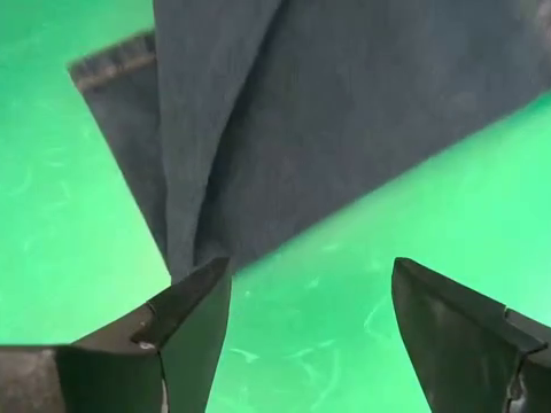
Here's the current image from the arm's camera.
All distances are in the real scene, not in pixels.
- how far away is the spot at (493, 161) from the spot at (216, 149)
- About 14.8 cm
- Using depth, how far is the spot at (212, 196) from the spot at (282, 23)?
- About 9.8 cm
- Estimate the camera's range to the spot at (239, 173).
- About 18.9 cm
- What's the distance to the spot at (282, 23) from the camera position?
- About 19.6 cm
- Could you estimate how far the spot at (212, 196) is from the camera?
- About 18.7 cm
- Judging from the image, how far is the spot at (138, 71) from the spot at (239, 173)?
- About 8.1 cm
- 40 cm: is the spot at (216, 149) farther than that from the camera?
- No
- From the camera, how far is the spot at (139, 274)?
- About 19.1 cm
